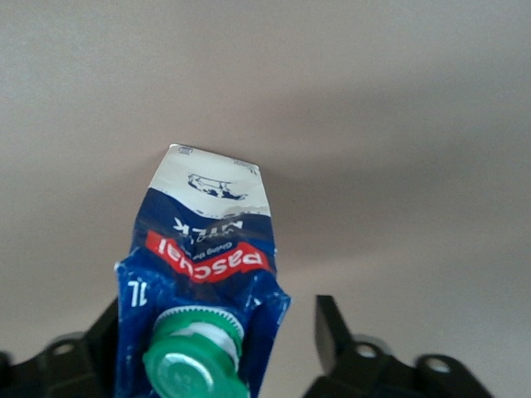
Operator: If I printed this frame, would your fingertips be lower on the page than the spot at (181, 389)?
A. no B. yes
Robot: A
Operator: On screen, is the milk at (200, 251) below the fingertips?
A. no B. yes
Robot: A
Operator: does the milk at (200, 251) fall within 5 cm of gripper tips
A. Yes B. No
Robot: A
